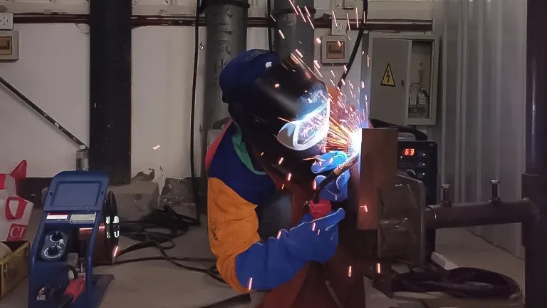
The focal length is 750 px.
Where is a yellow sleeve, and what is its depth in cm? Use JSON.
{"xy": [230, 229], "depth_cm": 224.7}
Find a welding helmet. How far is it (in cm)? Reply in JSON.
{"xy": [278, 108], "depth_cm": 209.8}
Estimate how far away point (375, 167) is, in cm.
181.5
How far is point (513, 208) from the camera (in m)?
2.038
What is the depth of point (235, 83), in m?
2.207
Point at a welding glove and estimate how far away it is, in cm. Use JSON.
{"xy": [289, 252], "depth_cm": 215.3}
